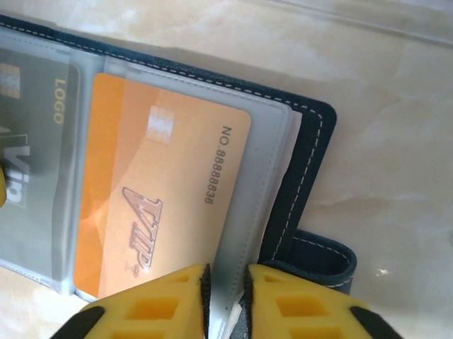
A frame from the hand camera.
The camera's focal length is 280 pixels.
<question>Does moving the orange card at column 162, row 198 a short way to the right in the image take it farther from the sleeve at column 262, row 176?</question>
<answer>no</answer>
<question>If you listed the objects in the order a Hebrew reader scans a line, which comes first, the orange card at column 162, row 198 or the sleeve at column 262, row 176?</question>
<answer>the sleeve</answer>
